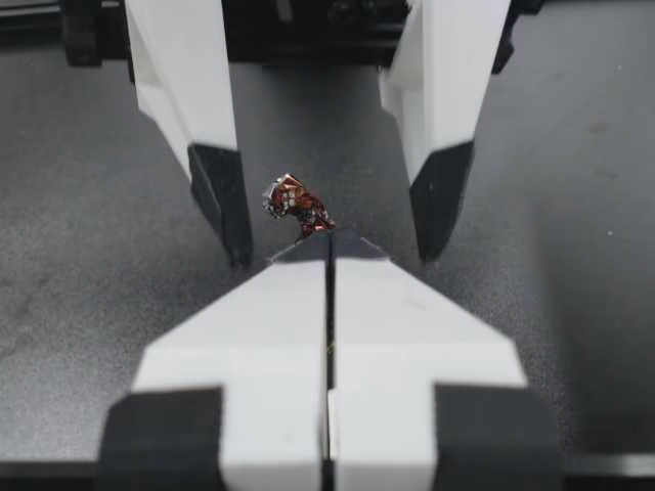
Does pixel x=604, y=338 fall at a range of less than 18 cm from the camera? no
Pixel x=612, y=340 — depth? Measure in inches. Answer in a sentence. The estimated depth of pixel x=612, y=340 from the camera is 14.7 in.
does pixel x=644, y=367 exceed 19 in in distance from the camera no
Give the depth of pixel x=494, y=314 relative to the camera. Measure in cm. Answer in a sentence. Looking through the camera, pixel x=494, y=314 is about 38.6 cm away.
